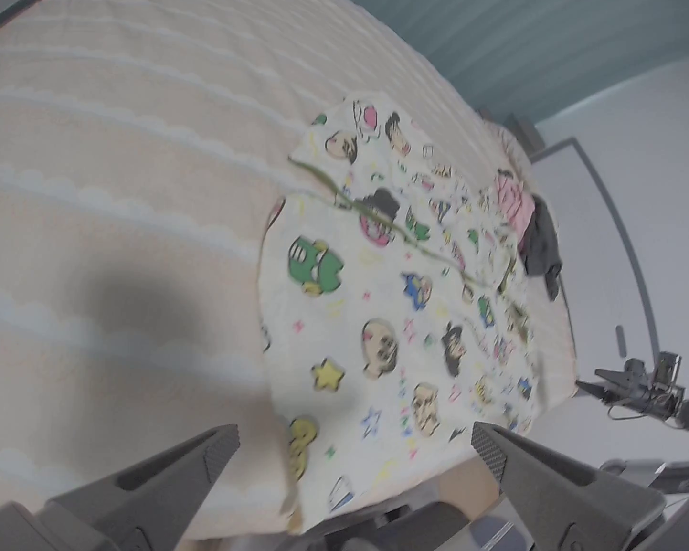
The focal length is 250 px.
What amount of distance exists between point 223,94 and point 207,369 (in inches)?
9.53

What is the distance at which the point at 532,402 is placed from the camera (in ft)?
1.242

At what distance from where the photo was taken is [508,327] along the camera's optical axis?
0.390m

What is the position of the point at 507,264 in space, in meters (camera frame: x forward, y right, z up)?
(0.466, 0.344, 0.031)

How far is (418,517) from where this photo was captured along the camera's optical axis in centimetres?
24.0

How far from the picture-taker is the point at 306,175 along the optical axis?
0.717 feet

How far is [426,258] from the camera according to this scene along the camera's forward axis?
279mm

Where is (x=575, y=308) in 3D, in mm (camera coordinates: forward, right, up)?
(1001, 1228, -135)

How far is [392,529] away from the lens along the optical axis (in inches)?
8.68

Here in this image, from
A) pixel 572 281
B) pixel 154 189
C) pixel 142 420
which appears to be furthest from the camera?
pixel 572 281

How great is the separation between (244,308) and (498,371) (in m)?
0.369

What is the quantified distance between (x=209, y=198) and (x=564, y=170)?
6.273 feet

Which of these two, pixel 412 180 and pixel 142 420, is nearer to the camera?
pixel 142 420

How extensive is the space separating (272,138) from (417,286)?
0.202 m

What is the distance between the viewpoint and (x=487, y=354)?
312 millimetres

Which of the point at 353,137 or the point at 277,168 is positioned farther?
the point at 353,137

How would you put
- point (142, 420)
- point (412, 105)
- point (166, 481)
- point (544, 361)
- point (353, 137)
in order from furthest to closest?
point (544, 361)
point (412, 105)
point (353, 137)
point (142, 420)
point (166, 481)

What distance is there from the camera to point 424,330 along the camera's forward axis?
23.8cm

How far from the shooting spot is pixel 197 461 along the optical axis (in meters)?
0.059

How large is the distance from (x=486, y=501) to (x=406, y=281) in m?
1.536

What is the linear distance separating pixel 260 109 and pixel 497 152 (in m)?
1.202

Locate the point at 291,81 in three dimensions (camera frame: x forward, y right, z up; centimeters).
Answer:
(26.4, -6.6, 23.9)

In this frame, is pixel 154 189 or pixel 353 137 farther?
pixel 353 137
